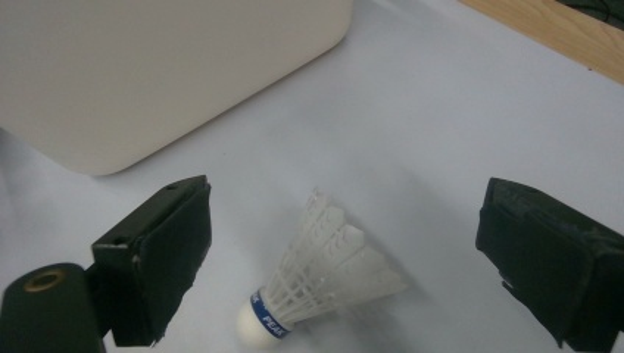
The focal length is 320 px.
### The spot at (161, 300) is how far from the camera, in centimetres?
6.8

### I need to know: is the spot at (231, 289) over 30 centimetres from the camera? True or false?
False

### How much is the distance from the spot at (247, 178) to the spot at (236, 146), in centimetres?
2.9

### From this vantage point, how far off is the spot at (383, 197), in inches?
8.0

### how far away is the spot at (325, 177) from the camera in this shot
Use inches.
8.4

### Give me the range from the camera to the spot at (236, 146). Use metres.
0.229

